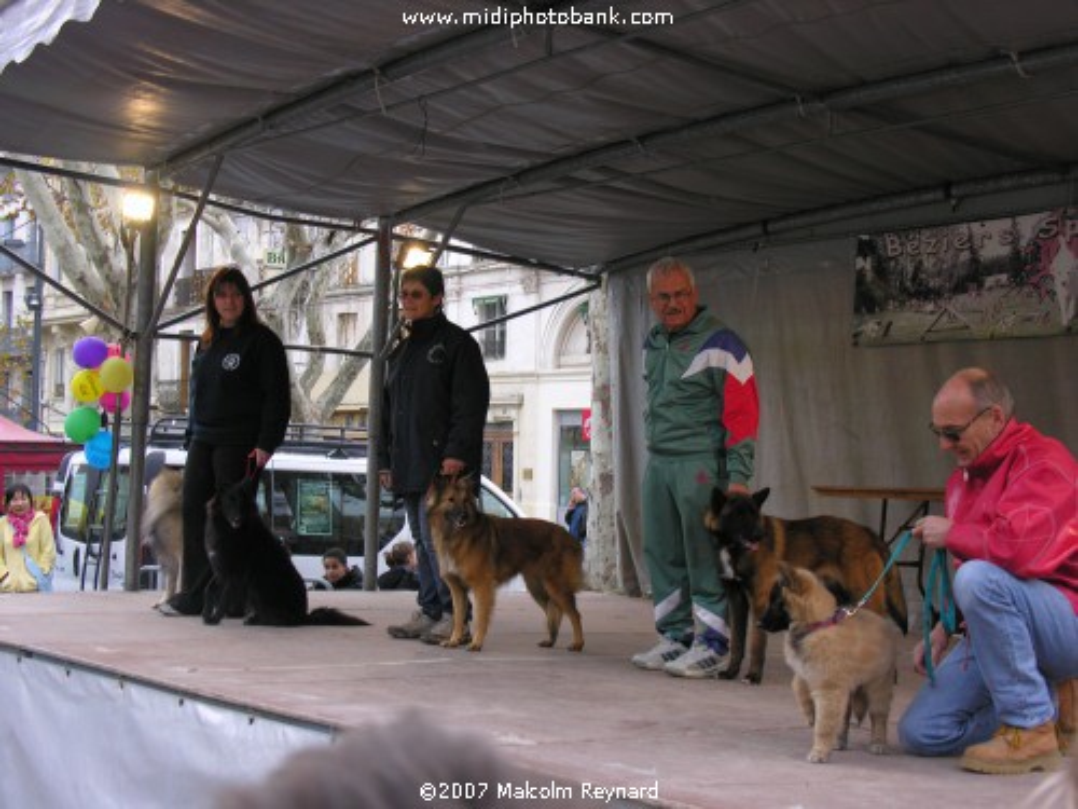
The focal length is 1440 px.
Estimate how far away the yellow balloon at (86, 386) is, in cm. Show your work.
Endpoints: (70, 390), (104, 390)
True size ≈ 27.1 cm
Size in the image = 104 - 70 = 34 px
Depth = focal length * true size / size in the image = 1440 * 27.1 / 34 = 1147.8 cm
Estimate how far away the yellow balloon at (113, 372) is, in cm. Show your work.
Endpoints: (115, 356), (115, 393)
True size ≈ 25.8 cm
Size in the image = 393 - 356 = 37 px
Depth = focal length * true size / size in the image = 1440 * 25.8 / 37 = 1004.1 cm
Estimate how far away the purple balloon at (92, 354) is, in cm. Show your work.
Endpoints: (72, 352), (108, 352)
True size ≈ 30.6 cm
Size in the image = 108 - 72 = 36 px
Depth = focal length * true size / size in the image = 1440 * 30.6 / 36 = 1224.0 cm
